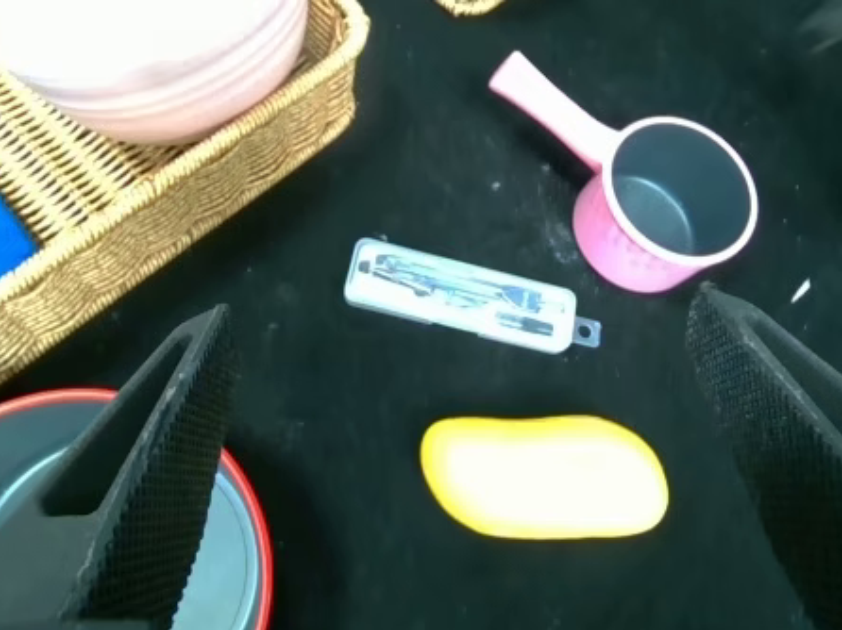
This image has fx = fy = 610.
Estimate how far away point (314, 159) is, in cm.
35.0
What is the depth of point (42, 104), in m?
0.321
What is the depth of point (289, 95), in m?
0.283
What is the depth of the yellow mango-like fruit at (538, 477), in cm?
28.9
